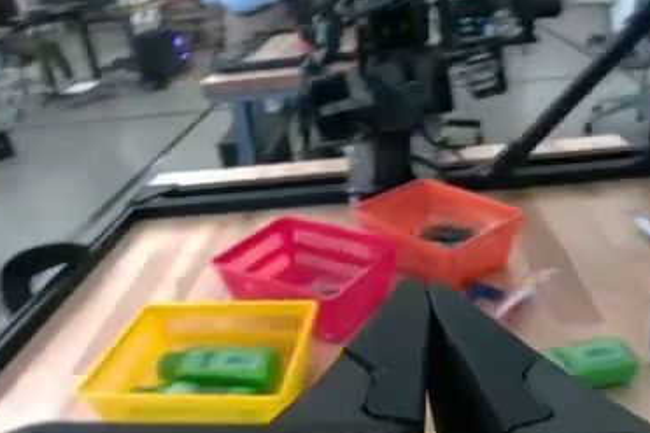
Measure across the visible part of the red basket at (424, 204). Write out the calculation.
Actual size ≈ 16.8 cm
Edges: (359, 204), (508, 255)
Size in pixels = √((508 - 359)² + (255 - 204)²) = 157 px
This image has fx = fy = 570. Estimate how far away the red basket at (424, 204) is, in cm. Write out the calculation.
Distance = focal length · actual size / size in pixels = 570 · 16.8 / 157 = 61.0 cm
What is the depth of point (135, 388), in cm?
43.8
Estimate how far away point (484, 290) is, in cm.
54.9
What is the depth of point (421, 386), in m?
0.066
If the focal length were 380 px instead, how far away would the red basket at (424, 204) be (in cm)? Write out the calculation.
Distance = focal length · actual size / size in pixels = 380 · 16.8 / 157 = 40.7 cm
